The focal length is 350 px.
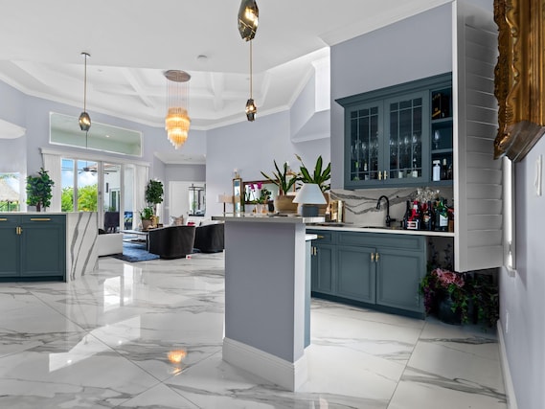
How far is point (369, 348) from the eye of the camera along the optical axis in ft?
9.37

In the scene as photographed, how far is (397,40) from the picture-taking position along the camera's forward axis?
4165mm

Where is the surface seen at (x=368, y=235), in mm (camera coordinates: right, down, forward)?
(1040, 334, 3803)

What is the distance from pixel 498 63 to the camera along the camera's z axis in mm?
1455

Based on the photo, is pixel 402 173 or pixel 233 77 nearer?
pixel 402 173

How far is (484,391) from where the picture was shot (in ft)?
7.34

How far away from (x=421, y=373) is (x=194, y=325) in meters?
2.00

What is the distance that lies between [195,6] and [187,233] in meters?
4.74

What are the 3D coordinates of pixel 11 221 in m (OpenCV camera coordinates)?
(-3.89, 0.26, 4.99)

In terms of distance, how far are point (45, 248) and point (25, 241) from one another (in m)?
0.29

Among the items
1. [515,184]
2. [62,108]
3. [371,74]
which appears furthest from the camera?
[62,108]

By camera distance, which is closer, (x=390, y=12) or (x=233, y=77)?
(x=390, y=12)

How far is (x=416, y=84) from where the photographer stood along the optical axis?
3.68 metres

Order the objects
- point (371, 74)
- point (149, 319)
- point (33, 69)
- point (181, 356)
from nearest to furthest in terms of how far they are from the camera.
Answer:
point (181, 356) < point (149, 319) < point (371, 74) < point (33, 69)

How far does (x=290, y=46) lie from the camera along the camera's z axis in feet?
15.1

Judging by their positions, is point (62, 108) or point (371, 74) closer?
point (371, 74)

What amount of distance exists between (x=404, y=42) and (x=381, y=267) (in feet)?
8.63

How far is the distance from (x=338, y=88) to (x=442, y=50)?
1.28m

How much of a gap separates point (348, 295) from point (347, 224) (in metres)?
0.91

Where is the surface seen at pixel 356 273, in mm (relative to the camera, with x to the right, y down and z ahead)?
(942, 774, 3911)

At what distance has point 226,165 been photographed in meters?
10.4

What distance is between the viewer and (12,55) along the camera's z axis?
4.71 m

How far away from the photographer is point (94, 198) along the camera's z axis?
9.29 metres
